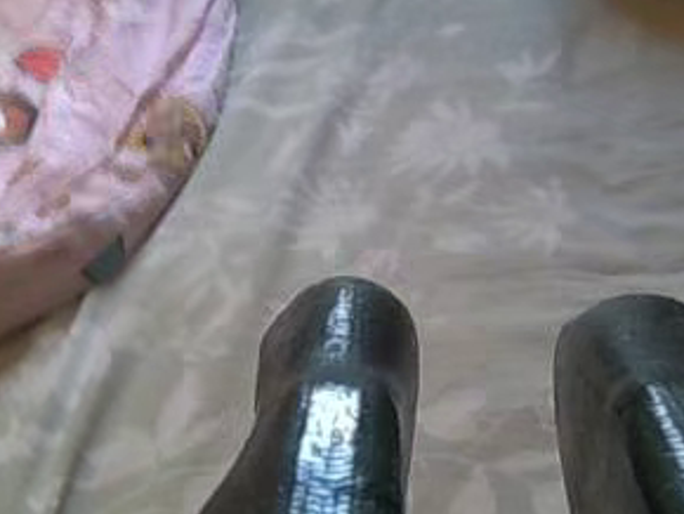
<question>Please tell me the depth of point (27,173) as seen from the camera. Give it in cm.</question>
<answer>64.2</answer>
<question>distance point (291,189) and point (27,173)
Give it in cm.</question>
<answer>17.7</answer>
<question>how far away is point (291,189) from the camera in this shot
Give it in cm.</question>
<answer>61.6</answer>
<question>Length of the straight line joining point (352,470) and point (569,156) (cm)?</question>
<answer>54.6</answer>
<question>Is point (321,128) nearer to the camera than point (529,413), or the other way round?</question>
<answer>point (529,413)</answer>
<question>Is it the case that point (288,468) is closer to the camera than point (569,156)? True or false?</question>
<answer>True</answer>
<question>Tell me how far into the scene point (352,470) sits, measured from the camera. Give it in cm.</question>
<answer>6.8</answer>
